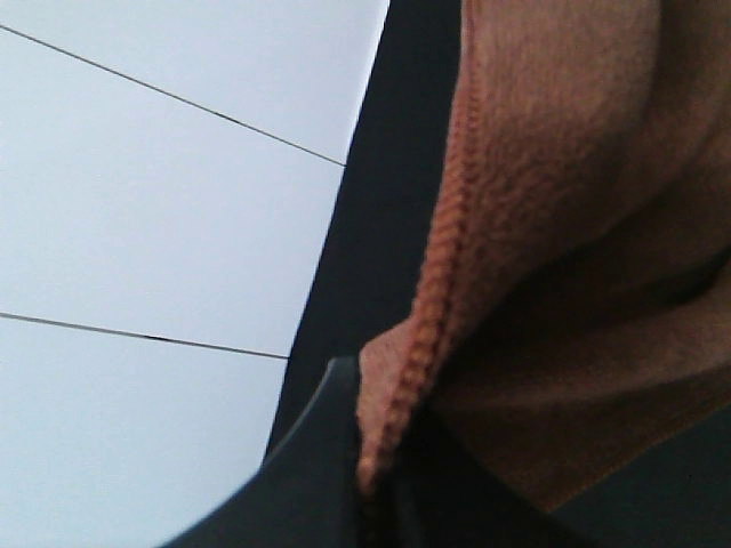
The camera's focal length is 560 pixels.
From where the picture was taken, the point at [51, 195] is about 0.799 metres away.
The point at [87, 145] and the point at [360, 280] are 0.455 metres apart.
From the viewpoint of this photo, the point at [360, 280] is 0.935 metres away.
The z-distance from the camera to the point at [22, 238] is 0.783 metres.
